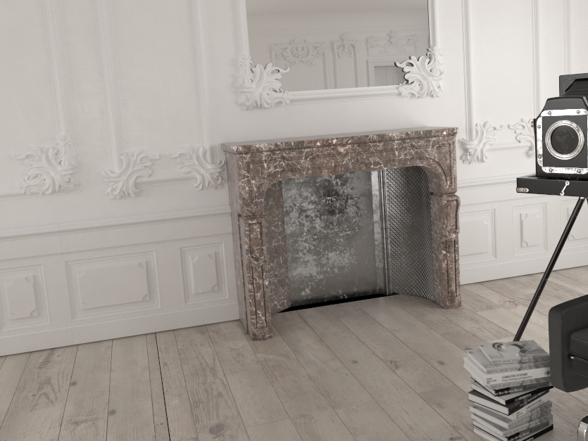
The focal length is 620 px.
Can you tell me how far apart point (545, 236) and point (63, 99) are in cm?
372

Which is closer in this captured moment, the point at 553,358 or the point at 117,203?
the point at 553,358

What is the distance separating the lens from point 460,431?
276 cm

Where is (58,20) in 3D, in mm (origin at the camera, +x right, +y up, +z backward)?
(-1458, 1244, -3802)

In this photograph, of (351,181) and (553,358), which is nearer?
(553,358)

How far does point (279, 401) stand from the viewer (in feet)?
10.4

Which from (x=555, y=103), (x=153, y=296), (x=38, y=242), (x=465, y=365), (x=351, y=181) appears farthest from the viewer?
(x=351, y=181)

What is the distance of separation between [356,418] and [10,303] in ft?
7.76

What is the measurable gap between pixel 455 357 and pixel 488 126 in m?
1.96

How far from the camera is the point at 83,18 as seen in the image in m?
3.84

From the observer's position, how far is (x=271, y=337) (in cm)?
402

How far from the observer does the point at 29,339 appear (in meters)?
4.05

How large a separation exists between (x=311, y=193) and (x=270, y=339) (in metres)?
1.12

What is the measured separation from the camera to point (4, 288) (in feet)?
13.1

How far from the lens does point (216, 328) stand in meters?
4.26

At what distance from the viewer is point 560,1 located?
4.69 m

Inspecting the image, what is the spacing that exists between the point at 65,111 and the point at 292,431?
2.39 m

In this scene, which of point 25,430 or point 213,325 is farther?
point 213,325

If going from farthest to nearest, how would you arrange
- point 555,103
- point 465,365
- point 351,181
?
point 351,181
point 555,103
point 465,365

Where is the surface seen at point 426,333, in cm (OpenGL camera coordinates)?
(82, -70, -392)

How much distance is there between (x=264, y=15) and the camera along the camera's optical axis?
413 centimetres

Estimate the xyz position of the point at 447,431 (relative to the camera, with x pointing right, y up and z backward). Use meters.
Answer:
(0.67, -0.92, -2.77)

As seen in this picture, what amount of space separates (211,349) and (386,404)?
128 cm
